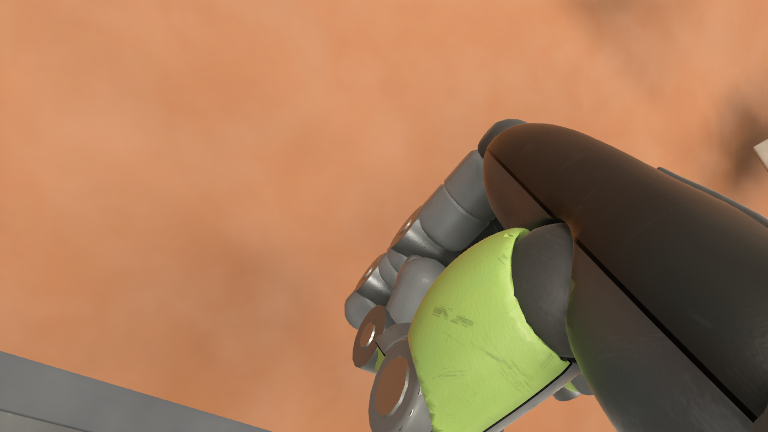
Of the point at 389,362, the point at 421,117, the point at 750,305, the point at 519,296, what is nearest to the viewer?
the point at 750,305

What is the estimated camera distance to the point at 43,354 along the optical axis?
201 millimetres

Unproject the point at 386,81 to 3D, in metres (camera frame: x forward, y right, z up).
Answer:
(0.239, 0.001, 0.063)

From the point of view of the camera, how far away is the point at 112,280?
0.206 m

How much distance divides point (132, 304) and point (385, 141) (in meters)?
0.131

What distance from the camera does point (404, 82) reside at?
0.243 m

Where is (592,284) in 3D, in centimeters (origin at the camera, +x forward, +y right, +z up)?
(7.6, 3.1, -1.0)

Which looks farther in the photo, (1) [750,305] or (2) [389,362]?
(2) [389,362]

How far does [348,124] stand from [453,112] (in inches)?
2.20

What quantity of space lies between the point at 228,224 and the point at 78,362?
8.0 cm

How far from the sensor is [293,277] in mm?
237

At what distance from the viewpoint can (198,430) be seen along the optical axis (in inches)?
9.07

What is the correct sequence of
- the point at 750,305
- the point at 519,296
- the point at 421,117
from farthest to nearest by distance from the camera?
the point at 421,117
the point at 519,296
the point at 750,305

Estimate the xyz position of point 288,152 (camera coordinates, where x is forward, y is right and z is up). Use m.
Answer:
(0.226, -0.042, 0.028)

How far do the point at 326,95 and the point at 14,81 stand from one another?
11.6 centimetres

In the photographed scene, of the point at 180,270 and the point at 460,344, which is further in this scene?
the point at 180,270

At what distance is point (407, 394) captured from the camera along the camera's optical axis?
0.104m

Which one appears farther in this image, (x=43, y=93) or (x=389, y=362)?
(x=43, y=93)

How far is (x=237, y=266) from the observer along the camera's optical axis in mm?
225

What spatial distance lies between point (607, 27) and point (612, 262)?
0.257m

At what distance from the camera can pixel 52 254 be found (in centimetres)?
19.7

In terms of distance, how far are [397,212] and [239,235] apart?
0.076 meters

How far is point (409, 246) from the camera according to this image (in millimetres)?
152
